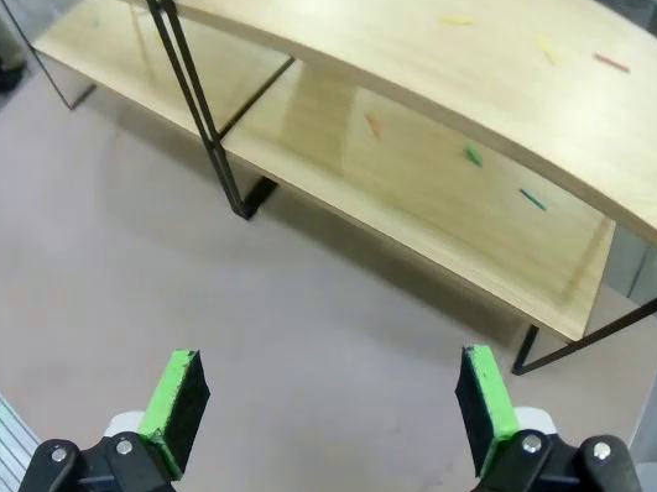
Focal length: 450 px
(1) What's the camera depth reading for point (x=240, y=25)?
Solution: 263 mm
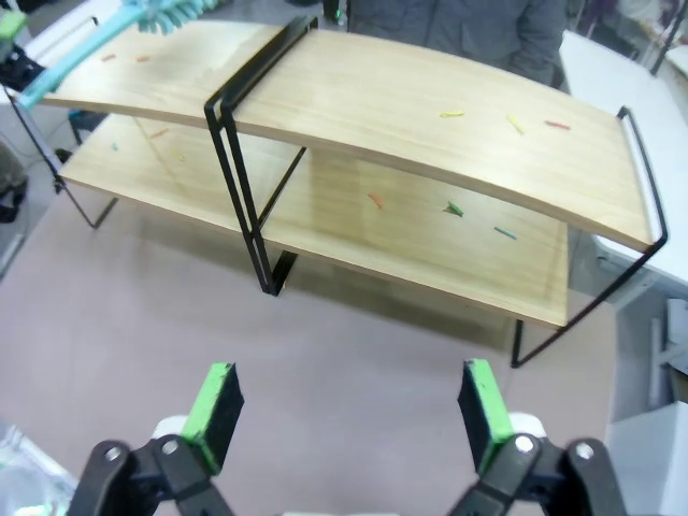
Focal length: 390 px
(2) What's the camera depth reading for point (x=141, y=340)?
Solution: 564 mm
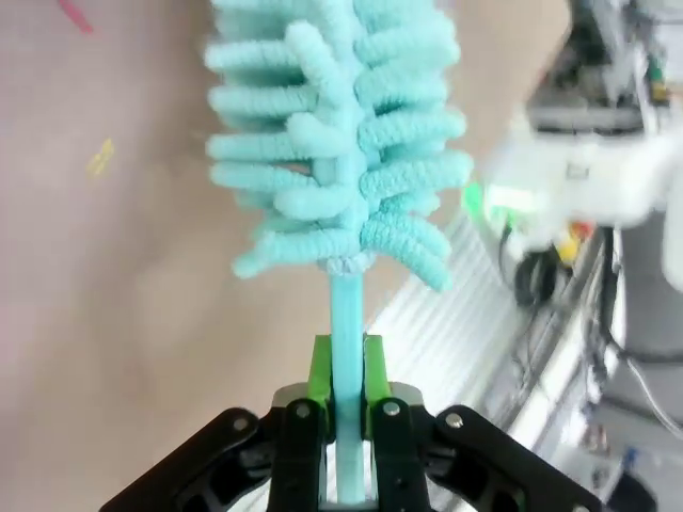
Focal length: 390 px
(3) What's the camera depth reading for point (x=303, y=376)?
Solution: 273 mm
